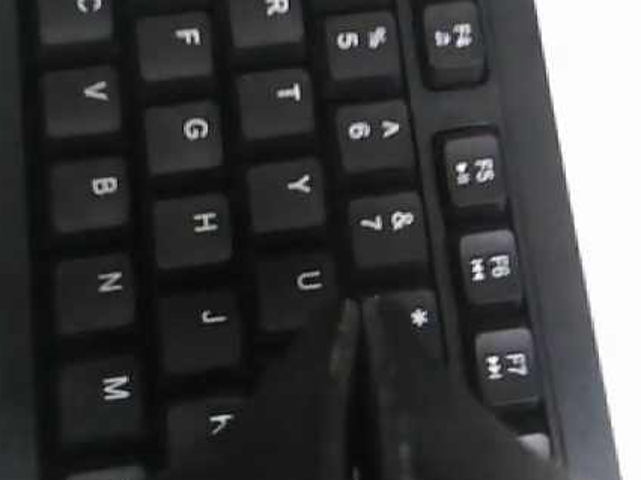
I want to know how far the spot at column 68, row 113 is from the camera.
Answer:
15.0 centimetres.
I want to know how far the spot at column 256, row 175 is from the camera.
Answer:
14.8 centimetres.
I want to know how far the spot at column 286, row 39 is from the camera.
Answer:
15.1 centimetres.
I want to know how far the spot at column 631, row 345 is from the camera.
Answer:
16.1 centimetres.
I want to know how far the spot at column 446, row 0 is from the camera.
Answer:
15.3 centimetres.
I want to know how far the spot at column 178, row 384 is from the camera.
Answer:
14.5 centimetres.
